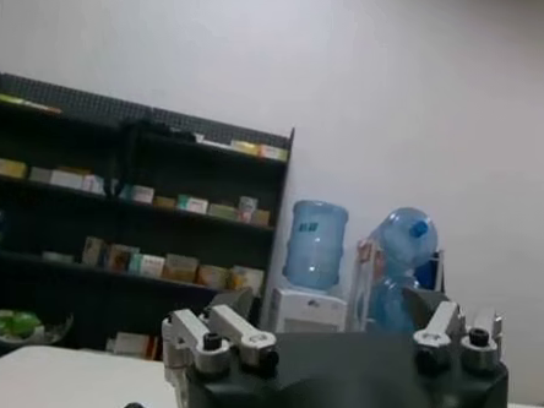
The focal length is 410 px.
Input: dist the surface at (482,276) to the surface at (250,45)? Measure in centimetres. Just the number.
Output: 180.3
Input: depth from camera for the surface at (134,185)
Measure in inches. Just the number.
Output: 79.2
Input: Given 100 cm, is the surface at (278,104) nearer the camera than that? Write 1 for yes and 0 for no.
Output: 0
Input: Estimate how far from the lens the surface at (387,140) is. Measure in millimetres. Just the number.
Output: 2205
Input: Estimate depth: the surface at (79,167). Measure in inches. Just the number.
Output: 79.9
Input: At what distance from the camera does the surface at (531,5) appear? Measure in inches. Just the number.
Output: 94.1
